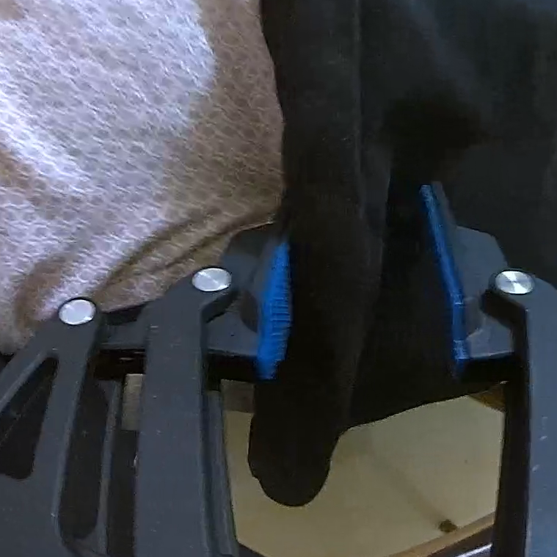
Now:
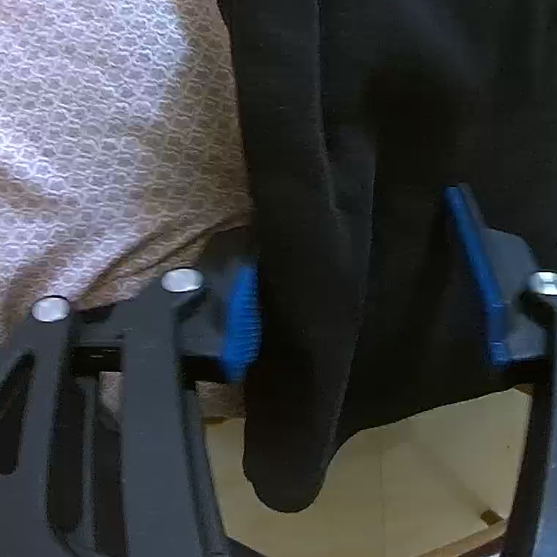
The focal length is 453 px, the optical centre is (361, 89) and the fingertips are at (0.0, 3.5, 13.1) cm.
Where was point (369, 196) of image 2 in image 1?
[383, 209]
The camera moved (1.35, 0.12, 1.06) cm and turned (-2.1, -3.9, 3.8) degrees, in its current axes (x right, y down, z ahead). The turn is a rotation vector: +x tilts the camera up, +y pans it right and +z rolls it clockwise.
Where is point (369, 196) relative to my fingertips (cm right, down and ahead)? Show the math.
Same point in image 1: (383, 209)
Lens distortion: small
With the camera's turn undone = (383, 209) rotated by (2.1, 3.9, -3.8) degrees = (421, 189)
Disparity in x = 421 - 369 = 52 px
Pixels from centre = 421 - 361 = 60 px
Depth = (focal length · move right - pixels from centre · move ahead) / disparity = (453 · 1.35 - 60 · 1.06) / 52 = (611.55 - 63.6) / 52 = 547.95 / 52 = 10.5 cm
Right of the camera = (x - centre x) · depth / focal length = (369 - 361) · 10.5 / 453 = 0.2 cm
Down from the camera = (y - centre y) · depth / focal length = (196 - 89) · 10.5 / 453 = 2.5 cm
Offset = (right, down, depth) - fingertips = (0.2, 2.5, 10.5) - (0.0, 3.5, 13.1) = (0.2, -1.0, -2.6) cm
Between the fingers? maybe
